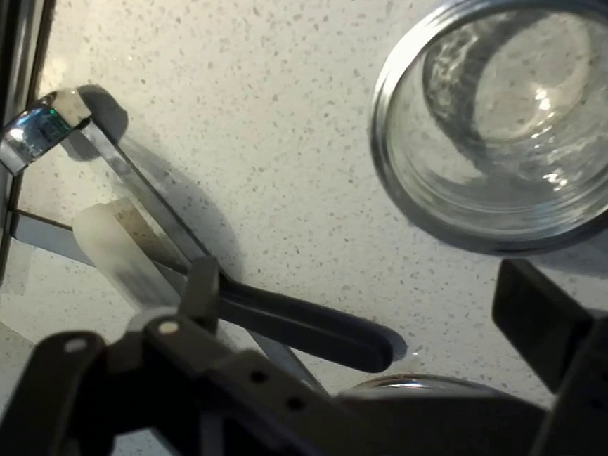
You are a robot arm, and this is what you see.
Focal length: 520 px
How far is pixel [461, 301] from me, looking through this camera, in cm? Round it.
30 centimetres
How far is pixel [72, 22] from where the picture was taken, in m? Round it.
0.26 metres
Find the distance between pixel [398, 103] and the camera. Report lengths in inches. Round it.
9 inches
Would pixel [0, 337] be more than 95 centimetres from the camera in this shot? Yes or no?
No
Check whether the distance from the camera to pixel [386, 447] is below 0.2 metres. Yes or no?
Yes
